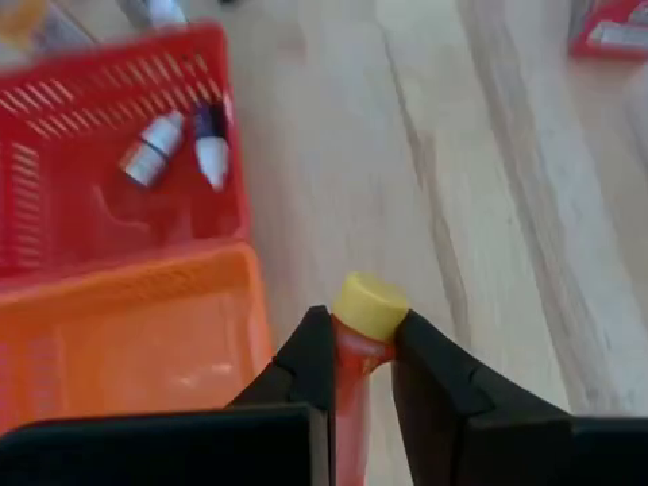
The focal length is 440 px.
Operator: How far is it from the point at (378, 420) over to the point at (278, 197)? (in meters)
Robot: About 0.132 m.
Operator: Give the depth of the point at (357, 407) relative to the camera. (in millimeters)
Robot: About 95 mm.
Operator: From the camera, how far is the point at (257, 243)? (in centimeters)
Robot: About 24.8 cm.
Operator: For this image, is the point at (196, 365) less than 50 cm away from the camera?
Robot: Yes.
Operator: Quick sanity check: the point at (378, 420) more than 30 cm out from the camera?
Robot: No.
